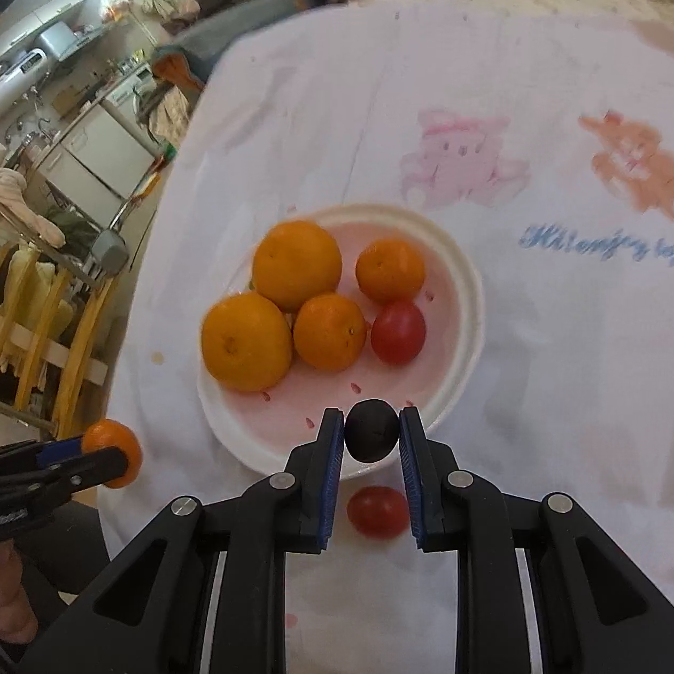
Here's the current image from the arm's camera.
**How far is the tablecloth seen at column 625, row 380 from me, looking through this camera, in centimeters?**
14.0cm

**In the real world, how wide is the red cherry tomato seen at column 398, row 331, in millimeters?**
32mm

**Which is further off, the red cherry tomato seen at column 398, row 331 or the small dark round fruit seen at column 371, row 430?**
the red cherry tomato

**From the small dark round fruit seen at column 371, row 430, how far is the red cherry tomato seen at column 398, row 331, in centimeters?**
7.6cm

